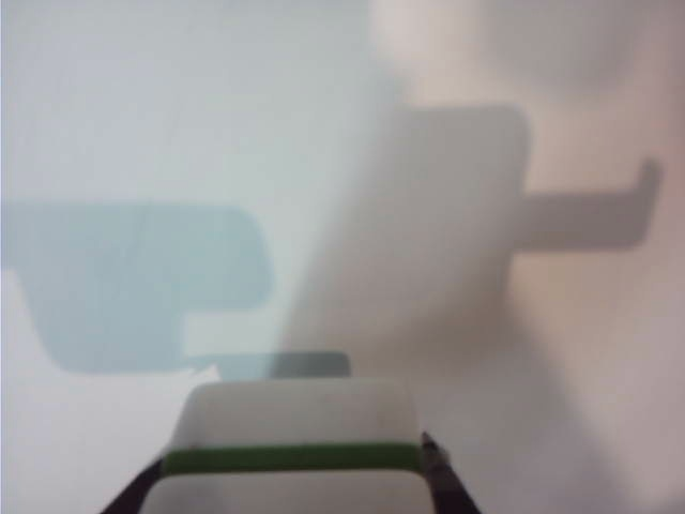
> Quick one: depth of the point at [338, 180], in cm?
11.3 centimetres
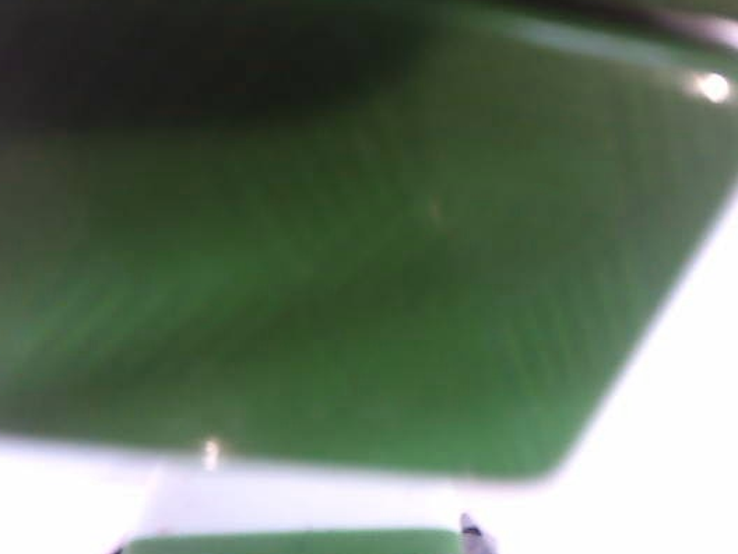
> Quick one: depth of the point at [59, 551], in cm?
12.2 centimetres
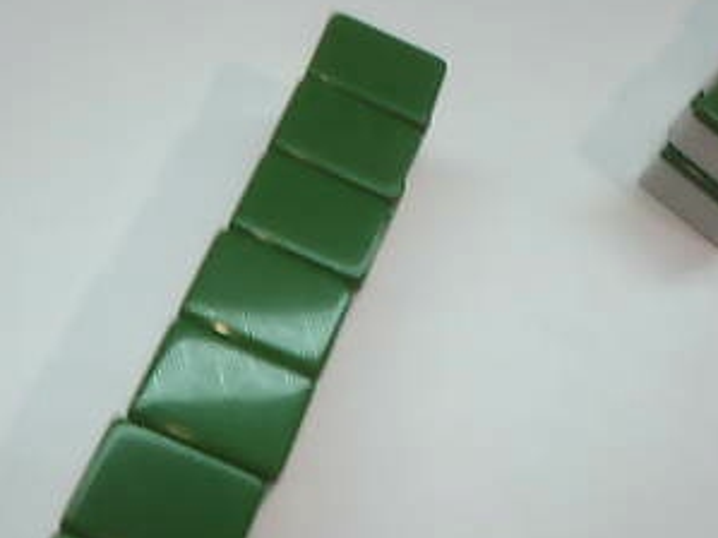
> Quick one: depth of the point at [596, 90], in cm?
45.7 centimetres
